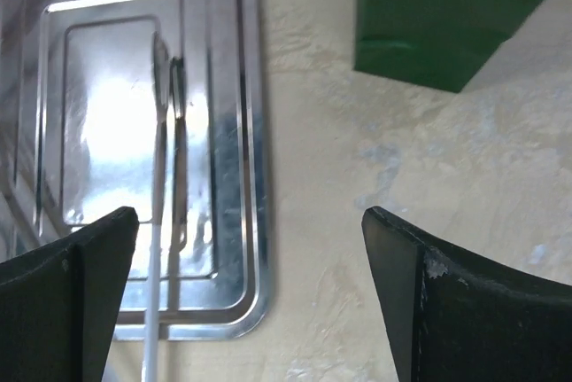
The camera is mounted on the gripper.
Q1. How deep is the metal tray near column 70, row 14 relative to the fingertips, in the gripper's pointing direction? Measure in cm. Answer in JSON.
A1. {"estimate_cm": 24.1}

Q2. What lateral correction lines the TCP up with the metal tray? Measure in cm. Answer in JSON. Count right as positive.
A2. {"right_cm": -16.1}

